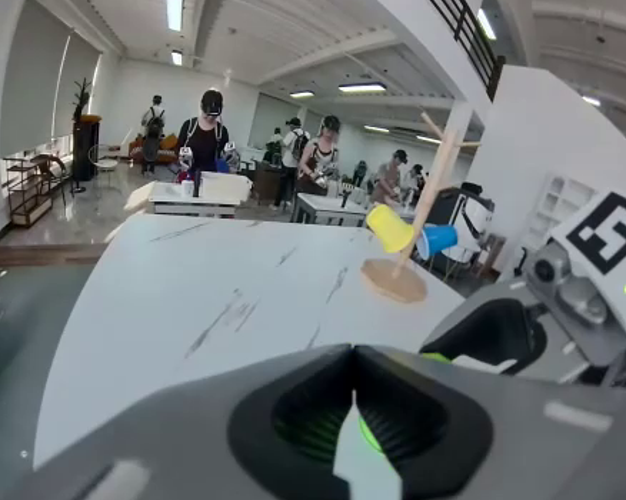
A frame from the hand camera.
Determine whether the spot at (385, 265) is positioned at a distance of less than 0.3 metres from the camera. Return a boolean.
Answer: False
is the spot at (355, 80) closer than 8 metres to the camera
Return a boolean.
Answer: True
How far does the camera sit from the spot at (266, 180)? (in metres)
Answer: 3.94
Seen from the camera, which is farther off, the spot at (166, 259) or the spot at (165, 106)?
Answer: spot at (165, 106)
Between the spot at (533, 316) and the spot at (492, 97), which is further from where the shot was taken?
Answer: spot at (492, 97)
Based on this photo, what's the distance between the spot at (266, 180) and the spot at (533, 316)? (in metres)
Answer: 4.20
